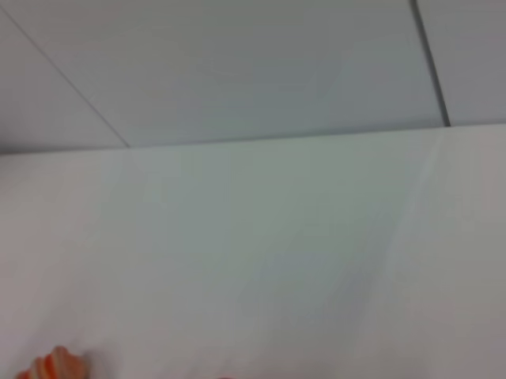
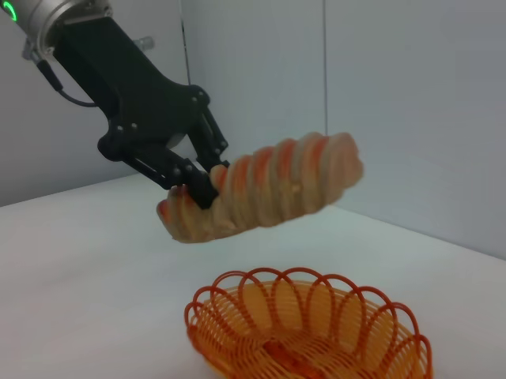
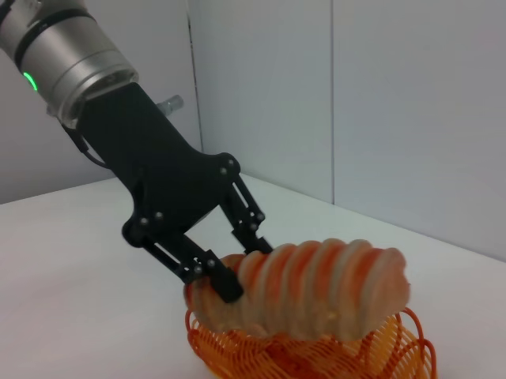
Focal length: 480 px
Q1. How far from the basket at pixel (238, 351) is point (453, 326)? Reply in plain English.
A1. The Euclidean distance from point (453, 326) to the basket at pixel (238, 351) measures 189 mm.

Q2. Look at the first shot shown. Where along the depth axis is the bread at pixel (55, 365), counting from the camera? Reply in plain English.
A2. In camera coordinates, the bread at pixel (55, 365) has a depth of 406 mm.

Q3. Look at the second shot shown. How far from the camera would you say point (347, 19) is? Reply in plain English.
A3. From where the picture was taken, point (347, 19) is about 615 mm away.

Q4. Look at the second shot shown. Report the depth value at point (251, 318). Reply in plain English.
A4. The depth at point (251, 318) is 416 mm.

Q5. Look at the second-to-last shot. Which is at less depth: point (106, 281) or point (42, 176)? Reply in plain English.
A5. Weighing point (106, 281) against point (42, 176) for camera distance, the nearer is point (106, 281).

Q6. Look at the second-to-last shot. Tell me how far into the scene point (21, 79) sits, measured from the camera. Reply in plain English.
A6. The camera sees point (21, 79) at a depth of 842 mm.

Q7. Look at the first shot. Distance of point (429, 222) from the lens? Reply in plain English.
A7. Point (429, 222) appears at a camera distance of 366 mm.

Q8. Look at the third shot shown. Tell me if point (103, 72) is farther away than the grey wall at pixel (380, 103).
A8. no

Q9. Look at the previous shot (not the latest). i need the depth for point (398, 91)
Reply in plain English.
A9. Looking through the camera, point (398, 91) is about 573 mm away.

